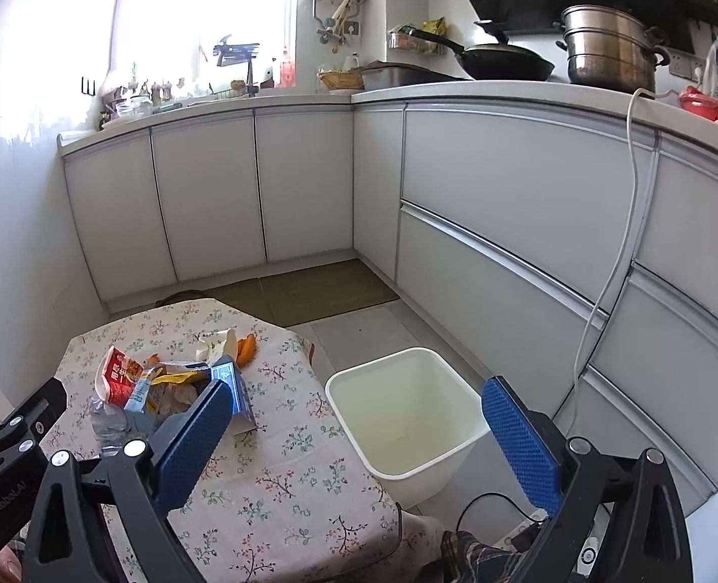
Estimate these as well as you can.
The point at x=517, y=373 is at a depth of 653 mm.
Of the point at x=444, y=555 and the point at x=391, y=308, the camera is closer to the point at x=444, y=555.
Looking through the camera, the point at x=181, y=445 is about 69 mm away.
